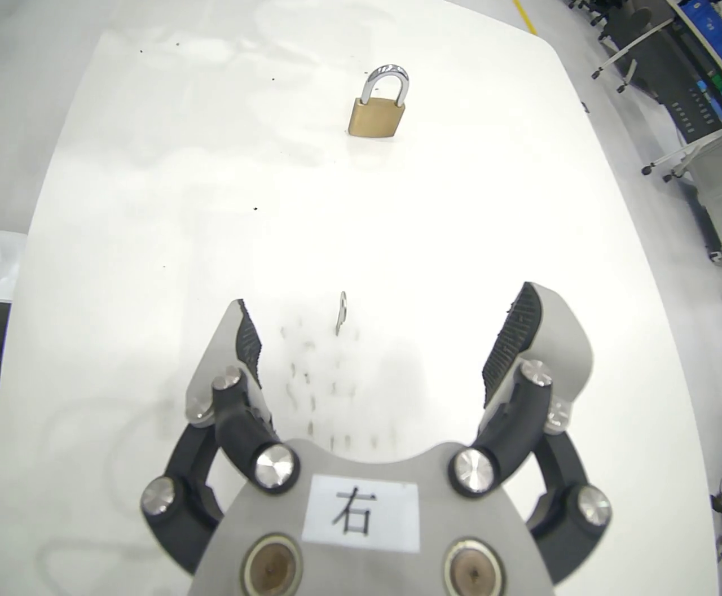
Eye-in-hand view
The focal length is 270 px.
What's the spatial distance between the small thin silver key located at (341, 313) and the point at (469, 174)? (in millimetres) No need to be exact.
Approx. 196 millimetres.
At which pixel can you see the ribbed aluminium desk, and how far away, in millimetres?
I can't find the ribbed aluminium desk in this picture.
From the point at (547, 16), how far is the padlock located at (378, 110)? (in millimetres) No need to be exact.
Approx. 3775 millimetres.
